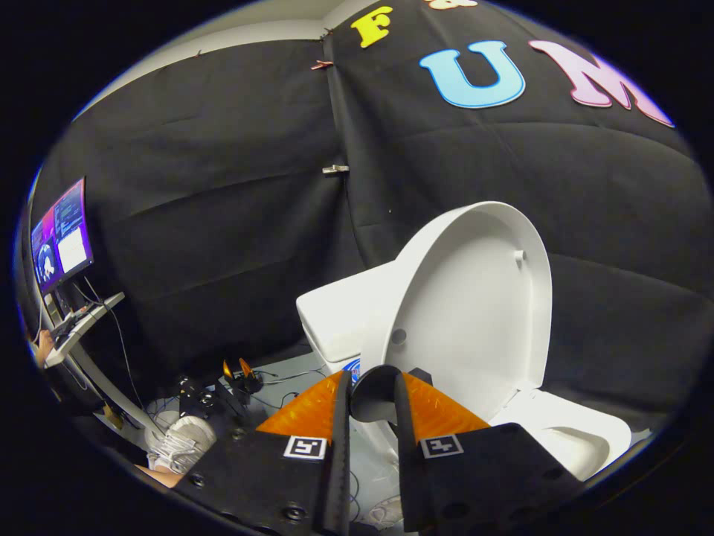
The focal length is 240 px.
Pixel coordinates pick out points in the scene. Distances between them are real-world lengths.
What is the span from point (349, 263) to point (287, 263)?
1.031ft

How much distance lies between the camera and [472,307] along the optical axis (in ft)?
0.71

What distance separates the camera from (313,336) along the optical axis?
0.721 ft

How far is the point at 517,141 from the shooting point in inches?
17.83

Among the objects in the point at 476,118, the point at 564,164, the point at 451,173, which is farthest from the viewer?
the point at 451,173

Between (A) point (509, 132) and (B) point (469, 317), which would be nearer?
(B) point (469, 317)

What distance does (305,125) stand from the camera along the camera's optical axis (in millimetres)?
874

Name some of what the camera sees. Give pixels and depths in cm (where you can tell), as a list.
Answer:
- white tank (335, 313)
- white toilet lid (473, 313): 21.6 cm
- monitor (60, 234)

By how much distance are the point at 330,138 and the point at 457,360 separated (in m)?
1.10

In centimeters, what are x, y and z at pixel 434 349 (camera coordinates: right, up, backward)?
(6.4, -7.8, -18.6)

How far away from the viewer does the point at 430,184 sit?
78.7 cm

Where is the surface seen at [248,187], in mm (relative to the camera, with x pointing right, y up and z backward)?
(-424, 360, -836)

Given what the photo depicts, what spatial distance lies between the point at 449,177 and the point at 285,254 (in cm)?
71.6

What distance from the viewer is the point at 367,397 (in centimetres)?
11.5

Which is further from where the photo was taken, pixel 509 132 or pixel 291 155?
pixel 291 155

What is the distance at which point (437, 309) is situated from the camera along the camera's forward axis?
18.7 centimetres

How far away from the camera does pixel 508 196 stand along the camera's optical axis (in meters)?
0.55

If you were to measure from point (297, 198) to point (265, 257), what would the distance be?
1.013ft
